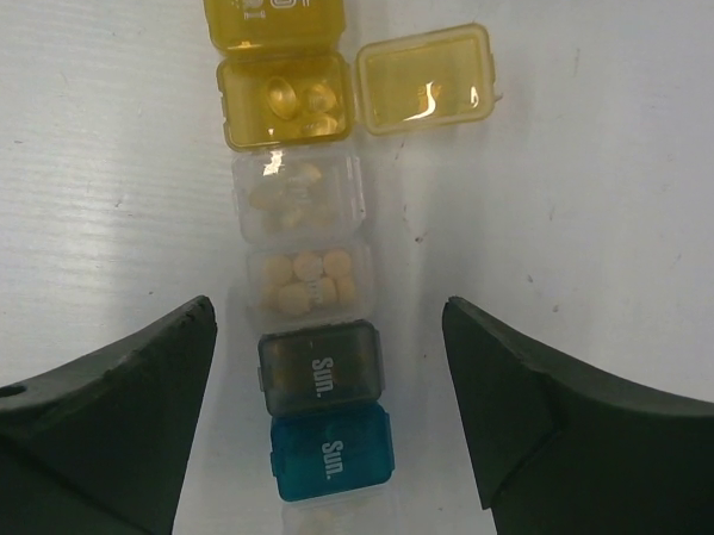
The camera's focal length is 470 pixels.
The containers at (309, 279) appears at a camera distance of 5.9 inches.
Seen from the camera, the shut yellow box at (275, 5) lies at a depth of 5.4 inches.
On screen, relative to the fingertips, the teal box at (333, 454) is lower.
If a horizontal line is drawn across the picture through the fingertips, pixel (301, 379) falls below it.
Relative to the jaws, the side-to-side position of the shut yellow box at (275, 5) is 0.6 inches left.
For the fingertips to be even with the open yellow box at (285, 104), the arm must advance 1.7 inches.
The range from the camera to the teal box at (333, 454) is 5.9 inches.
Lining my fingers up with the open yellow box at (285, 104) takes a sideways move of 0.5 inches left.
